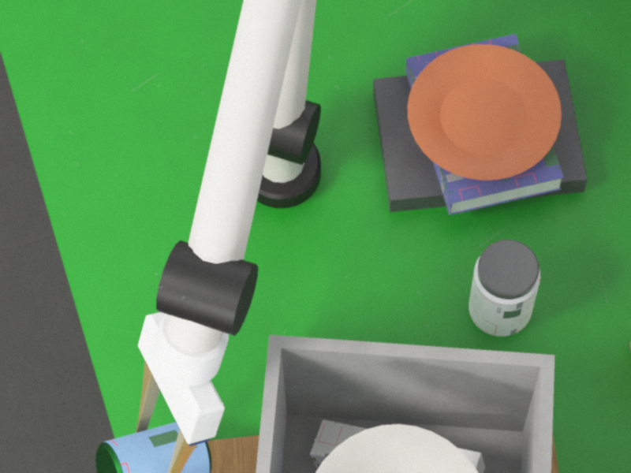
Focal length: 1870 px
Let me know the depth of point column 576, row 158. Use meters.
2.26 meters

the depth at point column 583, row 259 in meters?
2.24 meters

From the camera's viewpoint, is point column 208, row 437 closer in than point column 78, row 20? Return a boolean.
true

Which is at less depth: the plate @ column 484, row 112 or point column 373, row 469?
point column 373, row 469

distance from point column 78, row 20 to the plate @ column 484, row 112 in meters?
0.54 meters

What's the as-the-crow-flies distance from point column 208, row 437 to the jar @ column 504, row 288 in meters?
0.39 meters

Camera-to-jar @ column 504, row 288 range in meters?
2.09 meters

i need the depth for point column 502, row 184
Use meters.
2.21 meters

